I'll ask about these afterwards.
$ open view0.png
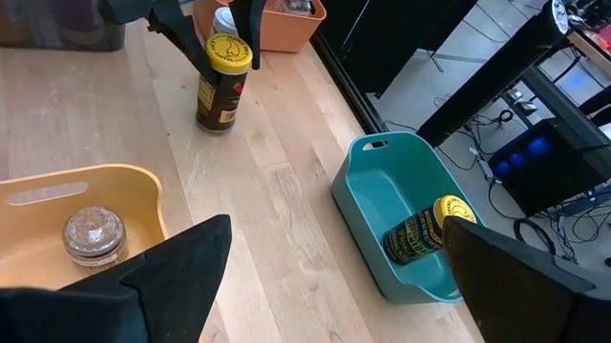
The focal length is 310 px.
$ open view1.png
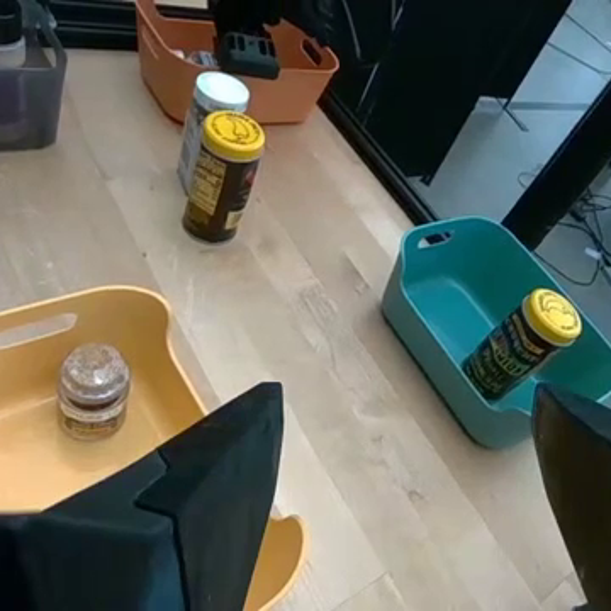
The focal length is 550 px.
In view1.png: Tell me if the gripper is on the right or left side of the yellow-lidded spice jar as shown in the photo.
left
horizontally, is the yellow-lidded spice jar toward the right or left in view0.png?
right
